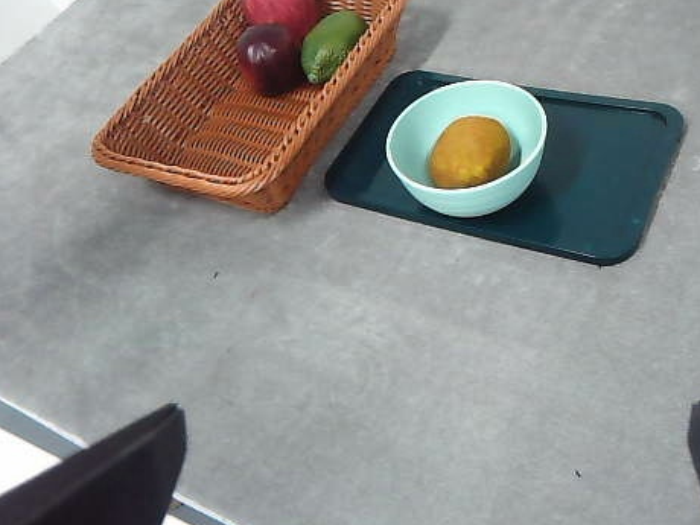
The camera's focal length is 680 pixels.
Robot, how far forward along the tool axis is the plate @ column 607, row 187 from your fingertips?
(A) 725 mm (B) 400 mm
(B) 400 mm

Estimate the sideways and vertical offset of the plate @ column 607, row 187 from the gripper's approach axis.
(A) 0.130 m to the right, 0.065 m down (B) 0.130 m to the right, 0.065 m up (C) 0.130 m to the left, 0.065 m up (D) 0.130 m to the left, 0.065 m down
(A) 0.130 m to the right, 0.065 m down

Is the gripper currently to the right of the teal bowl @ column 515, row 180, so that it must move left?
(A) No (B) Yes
(A) No

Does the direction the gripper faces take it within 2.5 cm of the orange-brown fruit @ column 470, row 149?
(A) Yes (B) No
(B) No

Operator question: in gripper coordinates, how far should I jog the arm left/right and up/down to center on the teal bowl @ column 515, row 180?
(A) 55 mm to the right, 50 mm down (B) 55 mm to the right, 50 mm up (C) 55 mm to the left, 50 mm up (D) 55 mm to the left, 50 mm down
(A) 55 mm to the right, 50 mm down

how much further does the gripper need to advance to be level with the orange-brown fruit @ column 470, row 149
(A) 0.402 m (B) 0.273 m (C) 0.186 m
(A) 0.402 m

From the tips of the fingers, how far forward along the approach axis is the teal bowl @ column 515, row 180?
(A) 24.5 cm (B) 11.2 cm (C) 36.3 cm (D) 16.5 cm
(C) 36.3 cm

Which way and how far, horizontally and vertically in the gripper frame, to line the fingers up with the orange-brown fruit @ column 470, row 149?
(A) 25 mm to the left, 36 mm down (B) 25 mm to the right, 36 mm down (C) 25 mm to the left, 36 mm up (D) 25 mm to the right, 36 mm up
(B) 25 mm to the right, 36 mm down

